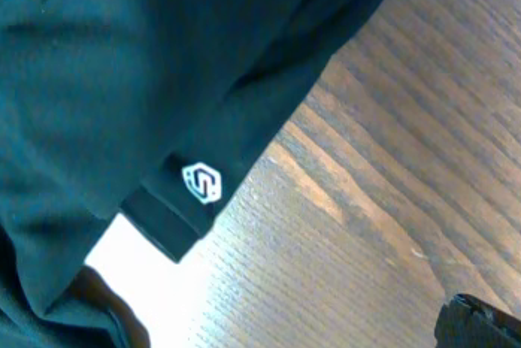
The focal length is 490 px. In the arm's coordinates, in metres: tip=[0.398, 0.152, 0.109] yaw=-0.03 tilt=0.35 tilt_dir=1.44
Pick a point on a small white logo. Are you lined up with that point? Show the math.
Small white logo: pixel (203, 179)
Going straight down, the gripper lands at: (197, 204)
Gap right in the image ~ 0.003 m
Gap up in the image ~ 0.009 m
Image right, in the arm's axes = (cos(yaw), sin(yaw)) = (cos(-0.03), sin(-0.03)) = (1.000, -0.030)
Image up, in the arm's axes = (-sin(yaw), cos(yaw)) = (0.030, 1.000)
Move = gap right * image right + gap up * image up = 0.003 * (1.000, -0.030) + 0.009 * (0.030, 1.000) = (0.003, 0.009) m
New position = tip + move = (0.398, 0.152) + (0.003, 0.009) = (0.401, 0.161) m
Length of the move = sqrt(0.003**2 + 0.009**2) = 0.009 m
Lined up (within 0.02 m)? 0.009 < 0.02, so yes
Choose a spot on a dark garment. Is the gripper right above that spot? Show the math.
Dark garment: pixel (18, 44)
Going straight down, the gripper lands at: (197, 204)
Gap right in the image ~ -0.067 m
Gap up in the image ~ 0.063 m
Image right, in the arm's axes = (cos(yaw), sin(yaw)) = (cos(-0.03), sin(-0.03)) = (1.000, -0.030)
Image up, in the arm's axes = (-sin(yaw), cos(yaw)) = (0.030, 1.000)
Move = gap right * image right + gap up * image up = -0.067 * (1.000, -0.030) + 0.063 * (0.030, 1.000) = (-0.065, 0.065) m
New position = tip + move = (0.398, 0.152) + (-0.065, 0.065) = (0.333, 0.217) m
Length of the move = sqrt((-0.065)**2 + 0.065**2) = 0.092 m
Lined up (within 0.02 m)? 0.092 >= 0.02, so no
